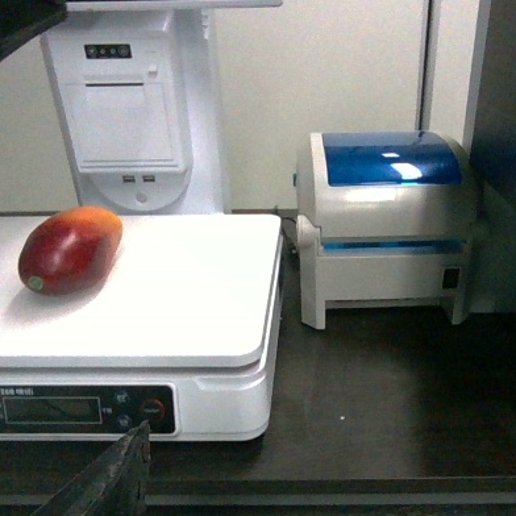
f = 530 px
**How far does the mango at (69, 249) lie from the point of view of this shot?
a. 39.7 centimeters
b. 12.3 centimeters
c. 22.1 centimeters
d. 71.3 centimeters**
a

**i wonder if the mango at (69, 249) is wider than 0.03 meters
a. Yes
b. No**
a

